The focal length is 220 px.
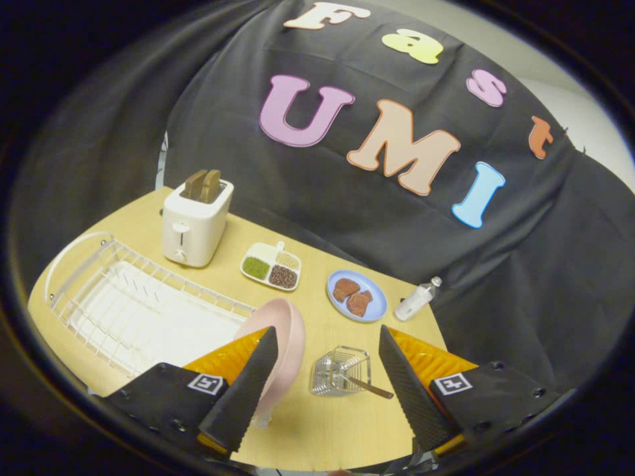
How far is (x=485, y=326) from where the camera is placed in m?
0.726

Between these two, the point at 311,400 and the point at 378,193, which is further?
the point at 378,193

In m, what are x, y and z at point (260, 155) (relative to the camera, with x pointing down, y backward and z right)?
(-0.346, -0.726, -0.211)

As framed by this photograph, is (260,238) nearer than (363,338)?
No

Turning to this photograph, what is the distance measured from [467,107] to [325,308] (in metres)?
0.974

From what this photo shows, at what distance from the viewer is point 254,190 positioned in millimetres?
798

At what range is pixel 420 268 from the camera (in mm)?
869

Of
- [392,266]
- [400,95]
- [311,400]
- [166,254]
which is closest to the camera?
[311,400]

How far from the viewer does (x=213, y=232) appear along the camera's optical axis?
0.473m

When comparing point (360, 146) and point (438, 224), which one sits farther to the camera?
point (438, 224)

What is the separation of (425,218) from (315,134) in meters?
0.549

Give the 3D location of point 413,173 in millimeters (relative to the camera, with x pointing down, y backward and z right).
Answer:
(-272, -696, 342)

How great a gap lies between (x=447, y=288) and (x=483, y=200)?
0.519m

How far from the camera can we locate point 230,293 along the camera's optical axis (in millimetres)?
467

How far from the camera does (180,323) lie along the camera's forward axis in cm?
32.0

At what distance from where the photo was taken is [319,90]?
58.5 cm

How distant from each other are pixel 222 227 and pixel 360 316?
0.481m

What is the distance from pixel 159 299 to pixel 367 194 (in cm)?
73.3

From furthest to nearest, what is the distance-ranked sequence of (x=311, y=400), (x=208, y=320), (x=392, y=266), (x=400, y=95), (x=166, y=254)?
(x=392, y=266) → (x=400, y=95) → (x=166, y=254) → (x=208, y=320) → (x=311, y=400)

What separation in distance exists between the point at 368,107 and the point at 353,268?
2.212 feet

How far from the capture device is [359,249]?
2.863 feet

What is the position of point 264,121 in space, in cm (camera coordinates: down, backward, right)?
(-48.1, -65.7, -19.7)

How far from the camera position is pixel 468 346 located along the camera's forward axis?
748mm
